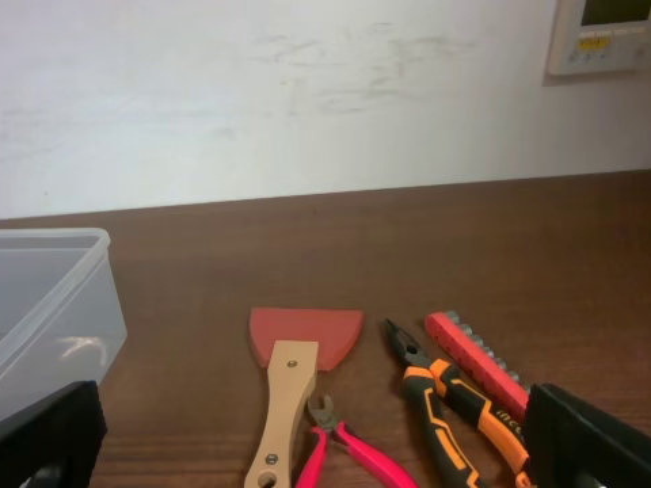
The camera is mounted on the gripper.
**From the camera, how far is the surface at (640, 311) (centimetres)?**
Roughly 37.8 centimetres from the viewpoint.

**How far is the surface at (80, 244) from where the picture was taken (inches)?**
13.3 inches.

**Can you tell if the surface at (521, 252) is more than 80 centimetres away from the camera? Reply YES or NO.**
NO.

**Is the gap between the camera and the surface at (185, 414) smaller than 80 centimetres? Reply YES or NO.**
YES.

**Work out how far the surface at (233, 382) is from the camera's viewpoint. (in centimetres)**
The depth is 32.8 centimetres.

